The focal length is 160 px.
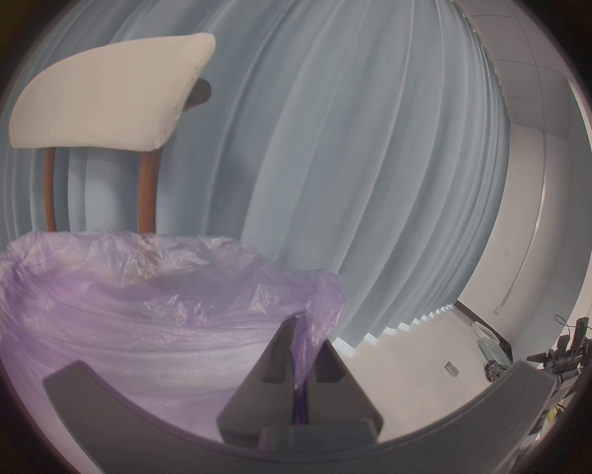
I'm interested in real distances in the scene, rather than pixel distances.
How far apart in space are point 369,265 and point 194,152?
514 millimetres

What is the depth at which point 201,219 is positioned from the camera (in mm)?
349

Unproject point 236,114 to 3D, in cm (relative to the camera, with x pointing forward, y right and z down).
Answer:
(27.2, -12.6, -25.9)

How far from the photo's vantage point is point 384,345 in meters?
0.730

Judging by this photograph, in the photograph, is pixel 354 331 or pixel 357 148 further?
pixel 354 331

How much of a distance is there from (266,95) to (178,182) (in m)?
0.220

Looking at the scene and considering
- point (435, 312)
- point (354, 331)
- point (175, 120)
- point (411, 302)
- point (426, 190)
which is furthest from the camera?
point (435, 312)

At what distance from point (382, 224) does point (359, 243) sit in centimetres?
8.4

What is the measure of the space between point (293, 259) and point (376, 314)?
1.560 ft

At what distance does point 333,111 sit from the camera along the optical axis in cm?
30.3

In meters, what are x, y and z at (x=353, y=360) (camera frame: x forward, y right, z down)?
(0.611, 0.271, 0.578)

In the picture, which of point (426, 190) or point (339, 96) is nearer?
point (339, 96)

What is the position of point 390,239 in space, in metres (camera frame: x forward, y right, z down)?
(0.415, 0.270, 0.005)

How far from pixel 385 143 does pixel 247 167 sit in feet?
0.909

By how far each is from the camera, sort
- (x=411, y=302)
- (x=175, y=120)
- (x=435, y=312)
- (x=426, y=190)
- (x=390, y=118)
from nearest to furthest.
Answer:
(x=175, y=120) < (x=390, y=118) < (x=426, y=190) < (x=411, y=302) < (x=435, y=312)

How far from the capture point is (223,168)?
0.306 m

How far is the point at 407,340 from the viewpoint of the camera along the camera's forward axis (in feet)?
2.618

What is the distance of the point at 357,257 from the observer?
0.465m

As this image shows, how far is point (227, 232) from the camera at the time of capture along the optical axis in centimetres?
31.4

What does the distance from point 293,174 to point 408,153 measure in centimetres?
33.0

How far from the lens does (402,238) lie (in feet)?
1.711

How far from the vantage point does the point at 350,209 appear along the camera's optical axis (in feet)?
1.063

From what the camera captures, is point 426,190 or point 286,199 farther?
point 426,190
